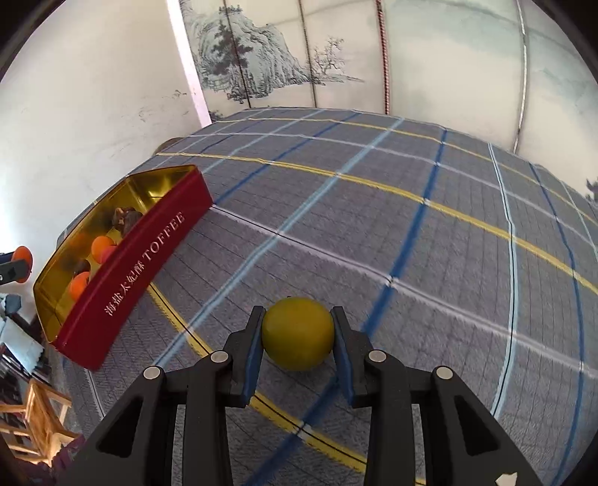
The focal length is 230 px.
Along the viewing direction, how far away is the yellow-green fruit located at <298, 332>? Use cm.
around 9.2 cm
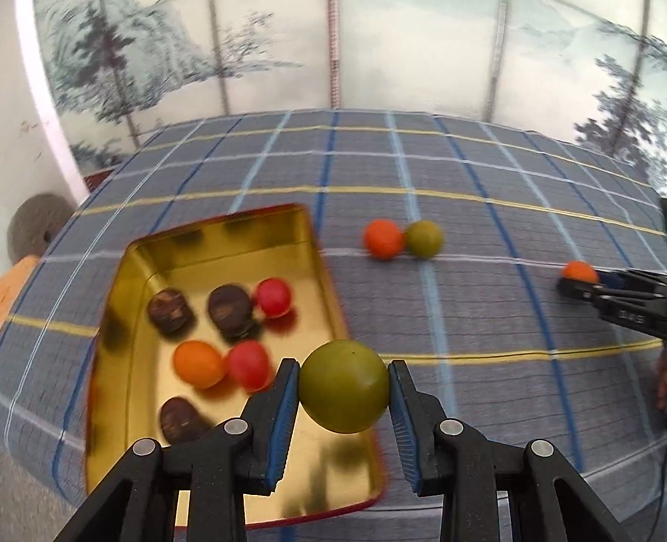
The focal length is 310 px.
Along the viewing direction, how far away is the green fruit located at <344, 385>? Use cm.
around 10.2 cm
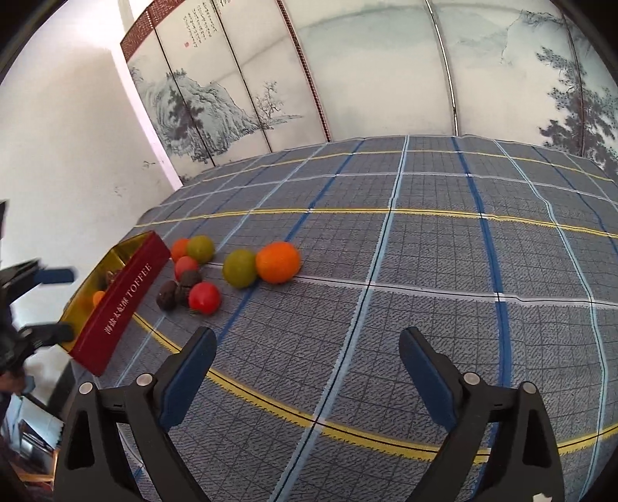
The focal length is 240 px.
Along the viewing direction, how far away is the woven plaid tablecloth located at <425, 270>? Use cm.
around 17.5 cm
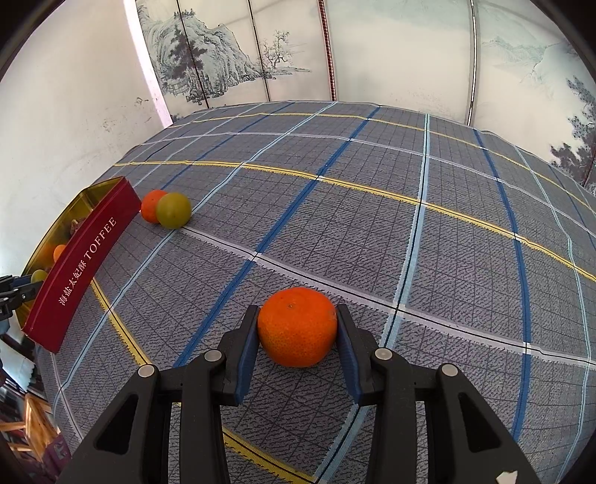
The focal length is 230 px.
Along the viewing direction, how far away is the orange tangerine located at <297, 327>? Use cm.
around 9.3 cm
